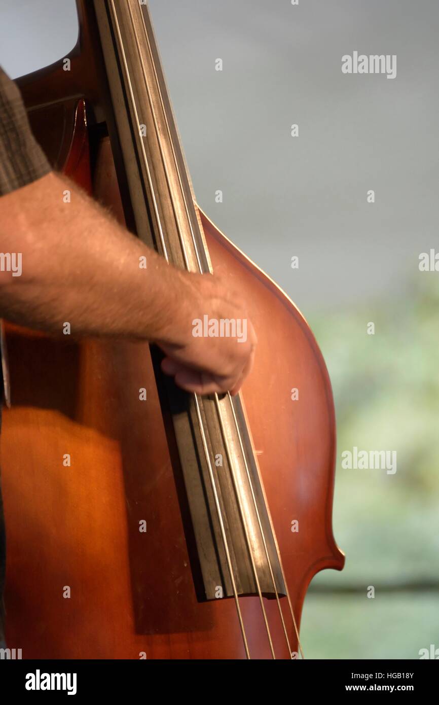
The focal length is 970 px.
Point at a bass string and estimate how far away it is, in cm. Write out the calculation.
Pixel: (229, 396)
Endpoints: (130, 11), (303, 658)
Apparent span = √((303 - 130)² + (658 - 11)²) = 670 px
Physical span ≈ 66.0 cm
Distance = focal length × physical span / apparent span = 970 × 66.0 / 670 = 95.6 cm
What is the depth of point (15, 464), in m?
0.908
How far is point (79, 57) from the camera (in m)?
0.950
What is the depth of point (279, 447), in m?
1.073
